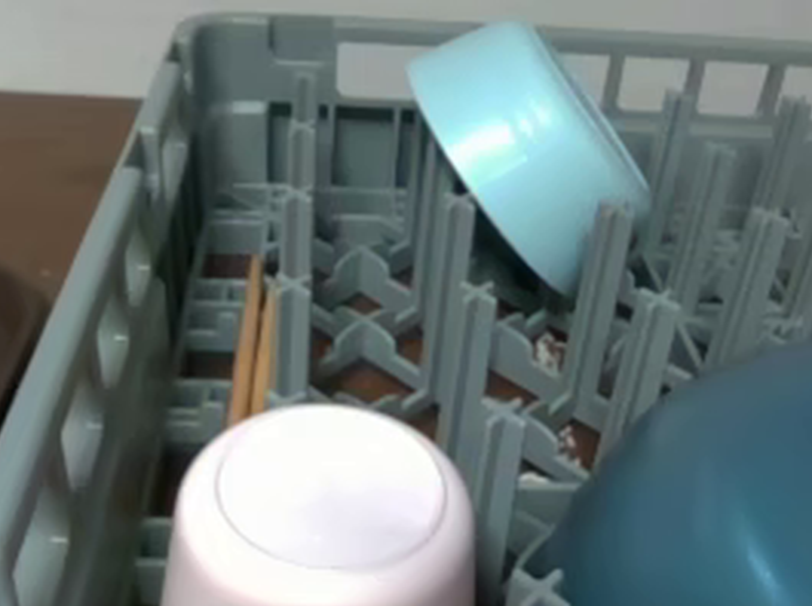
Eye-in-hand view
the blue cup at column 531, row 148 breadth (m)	0.057
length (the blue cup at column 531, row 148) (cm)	9.2
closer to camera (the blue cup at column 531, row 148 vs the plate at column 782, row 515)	plate
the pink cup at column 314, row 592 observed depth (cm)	17.0
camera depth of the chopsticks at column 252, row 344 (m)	0.371
